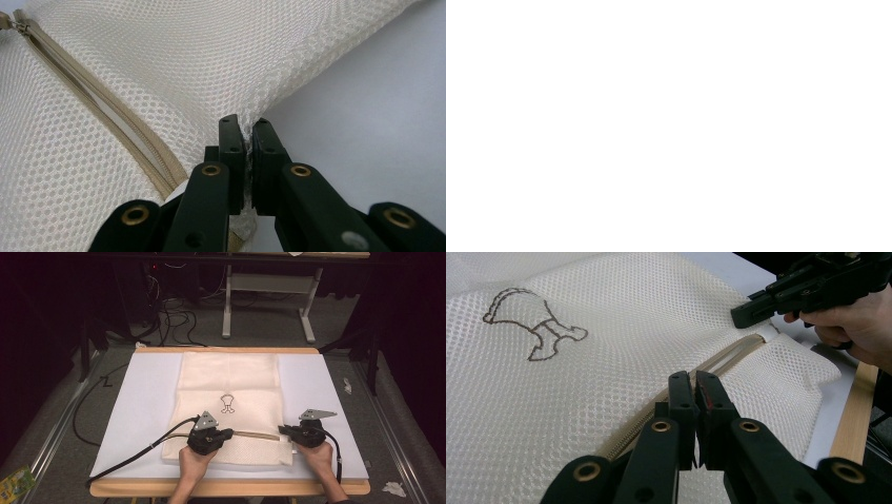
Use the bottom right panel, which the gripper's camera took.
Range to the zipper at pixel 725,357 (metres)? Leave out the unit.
0.198
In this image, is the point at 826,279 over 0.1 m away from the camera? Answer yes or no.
yes
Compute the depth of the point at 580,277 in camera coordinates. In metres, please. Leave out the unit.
0.247
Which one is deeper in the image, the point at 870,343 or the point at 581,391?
point at 870,343
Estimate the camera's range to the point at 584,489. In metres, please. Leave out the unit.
0.052
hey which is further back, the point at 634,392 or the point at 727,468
point at 634,392
